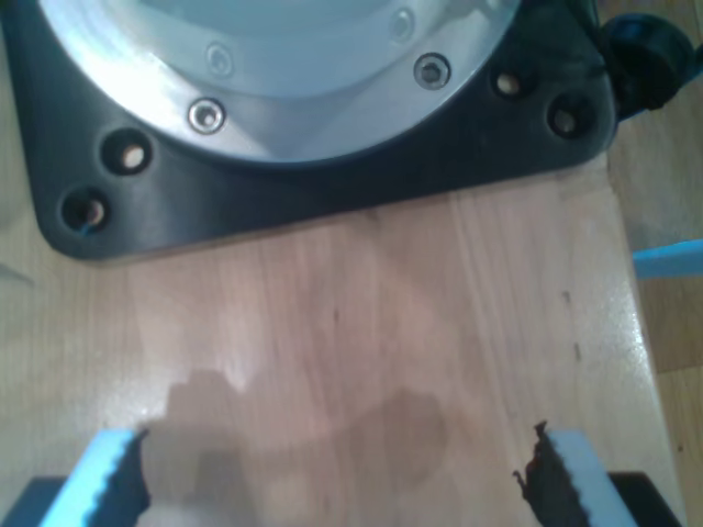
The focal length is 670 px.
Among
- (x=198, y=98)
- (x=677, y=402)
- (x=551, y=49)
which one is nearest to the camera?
(x=198, y=98)

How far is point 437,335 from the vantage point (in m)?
0.172

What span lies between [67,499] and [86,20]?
105 mm

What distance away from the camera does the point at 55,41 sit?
0.540ft

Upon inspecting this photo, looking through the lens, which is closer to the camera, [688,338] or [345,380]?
[345,380]

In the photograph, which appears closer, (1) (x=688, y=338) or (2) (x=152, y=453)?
(2) (x=152, y=453)

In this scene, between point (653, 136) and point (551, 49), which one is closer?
point (551, 49)

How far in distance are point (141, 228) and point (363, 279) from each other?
5.6cm

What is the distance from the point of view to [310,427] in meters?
0.170

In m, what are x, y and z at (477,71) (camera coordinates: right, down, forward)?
(0.028, -0.045, 0.154)

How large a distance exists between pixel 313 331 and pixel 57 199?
0.070 meters

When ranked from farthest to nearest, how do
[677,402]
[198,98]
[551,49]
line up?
[677,402] → [551,49] → [198,98]

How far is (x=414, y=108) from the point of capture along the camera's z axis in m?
0.152

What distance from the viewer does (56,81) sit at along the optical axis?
0.165 meters

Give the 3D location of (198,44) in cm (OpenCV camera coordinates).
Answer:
(-2.5, -3.6, 10.9)

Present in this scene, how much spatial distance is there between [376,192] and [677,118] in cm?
94.7

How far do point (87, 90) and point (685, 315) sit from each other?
3.098 feet

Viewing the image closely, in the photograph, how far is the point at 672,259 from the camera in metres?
0.822

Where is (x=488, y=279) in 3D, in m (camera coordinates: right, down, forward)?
(0.035, 0.003, 0.172)

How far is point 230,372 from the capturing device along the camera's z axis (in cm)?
17.0

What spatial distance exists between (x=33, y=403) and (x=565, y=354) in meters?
0.134

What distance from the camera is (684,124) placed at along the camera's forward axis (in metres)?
0.967

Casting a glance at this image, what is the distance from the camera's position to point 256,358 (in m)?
0.170
